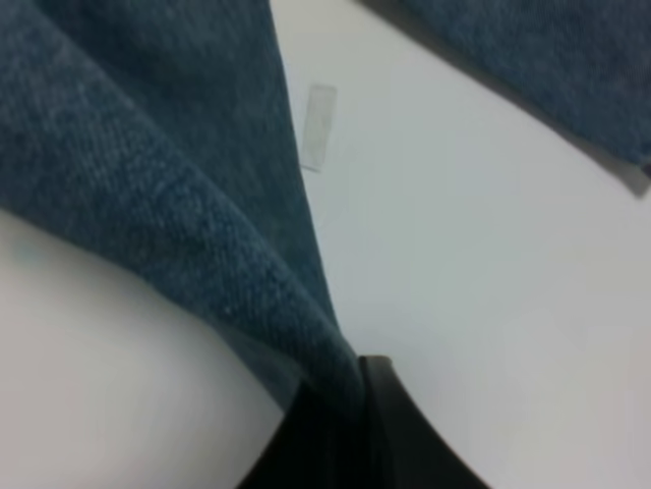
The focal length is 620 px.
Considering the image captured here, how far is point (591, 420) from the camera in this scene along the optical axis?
0.321 m

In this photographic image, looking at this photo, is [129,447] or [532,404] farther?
[532,404]

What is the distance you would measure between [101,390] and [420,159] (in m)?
0.149

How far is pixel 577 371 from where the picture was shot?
1.006 feet

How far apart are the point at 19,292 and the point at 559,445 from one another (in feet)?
0.860

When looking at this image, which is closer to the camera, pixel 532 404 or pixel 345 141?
pixel 345 141

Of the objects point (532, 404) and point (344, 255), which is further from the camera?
point (532, 404)

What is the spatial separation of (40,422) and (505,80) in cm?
21.6

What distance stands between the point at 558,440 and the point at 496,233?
4.93 inches

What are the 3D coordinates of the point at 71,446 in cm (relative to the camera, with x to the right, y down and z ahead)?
(-9.6, 7.5, 23.5)

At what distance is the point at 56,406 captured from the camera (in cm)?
22.8

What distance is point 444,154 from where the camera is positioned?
0.245 m

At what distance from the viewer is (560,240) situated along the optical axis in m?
0.277

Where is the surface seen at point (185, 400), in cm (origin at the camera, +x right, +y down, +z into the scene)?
(-5.6, 6.0, 24.4)

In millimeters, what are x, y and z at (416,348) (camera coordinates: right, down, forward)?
(39, 45, 272)

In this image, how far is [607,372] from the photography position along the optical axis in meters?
0.314

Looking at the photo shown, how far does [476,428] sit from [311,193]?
147 mm

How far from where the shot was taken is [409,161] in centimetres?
24.2

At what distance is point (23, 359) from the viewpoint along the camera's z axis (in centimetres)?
21.9

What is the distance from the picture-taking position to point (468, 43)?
0.231 metres

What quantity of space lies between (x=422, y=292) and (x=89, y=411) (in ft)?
0.456
